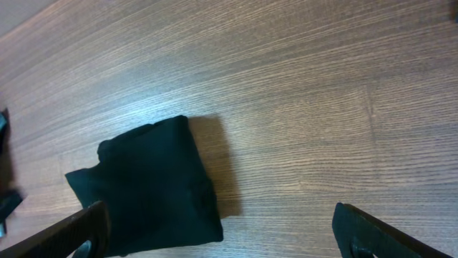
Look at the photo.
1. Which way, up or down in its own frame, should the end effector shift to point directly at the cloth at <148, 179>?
Down
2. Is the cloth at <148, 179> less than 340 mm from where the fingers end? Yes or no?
Yes
